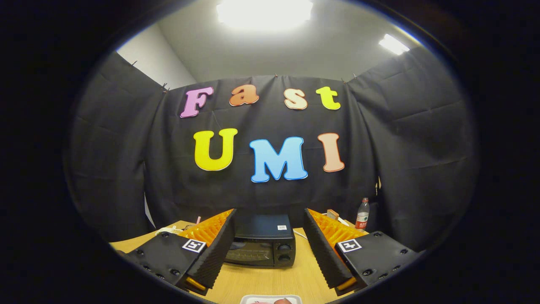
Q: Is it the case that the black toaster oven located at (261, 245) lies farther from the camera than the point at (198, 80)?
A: No
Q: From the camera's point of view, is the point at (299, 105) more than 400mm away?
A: Yes
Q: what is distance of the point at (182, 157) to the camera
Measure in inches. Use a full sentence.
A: The depth of the point at (182, 157) is 33.0in.
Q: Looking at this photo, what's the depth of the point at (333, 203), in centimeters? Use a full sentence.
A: The range from the camera to the point at (333, 203) is 84.2cm.
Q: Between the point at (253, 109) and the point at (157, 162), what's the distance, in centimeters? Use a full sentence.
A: The estimated distance from the point at (157, 162) to the point at (253, 109) is 89.9cm.
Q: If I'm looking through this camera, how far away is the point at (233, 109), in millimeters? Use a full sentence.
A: Relative to the camera, the point at (233, 109) sits at a depth of 958mm.
